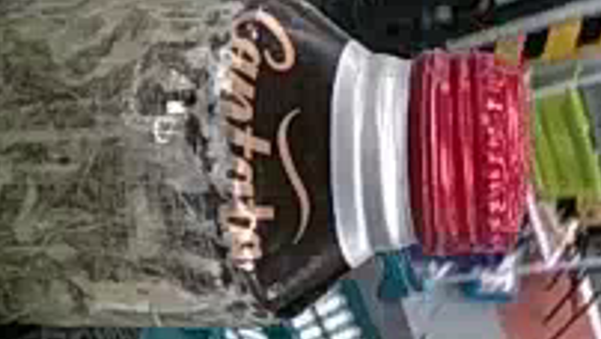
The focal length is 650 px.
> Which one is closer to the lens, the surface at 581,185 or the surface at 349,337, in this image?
the surface at 349,337
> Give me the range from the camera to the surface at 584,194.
approximately 1.79 m
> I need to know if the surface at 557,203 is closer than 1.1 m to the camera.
no
